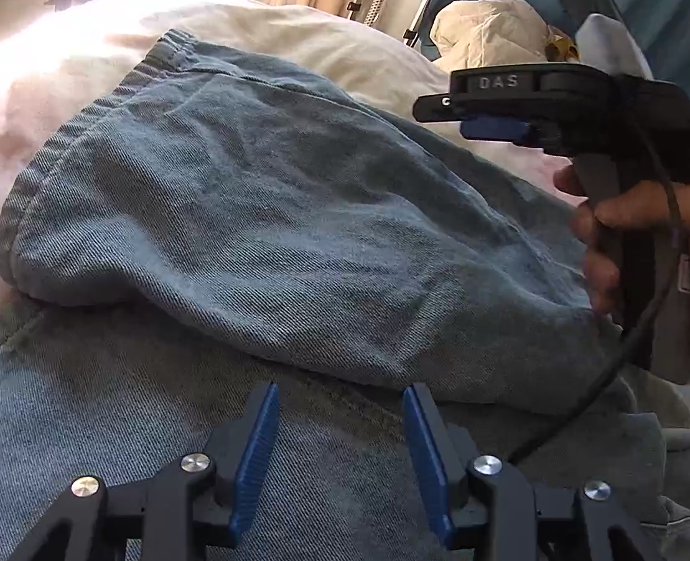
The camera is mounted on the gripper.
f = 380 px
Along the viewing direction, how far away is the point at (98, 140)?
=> Maybe 133mm.
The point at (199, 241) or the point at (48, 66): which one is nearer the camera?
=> Pretty sure it's the point at (199, 241).
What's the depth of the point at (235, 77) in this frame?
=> Depth: 195mm.
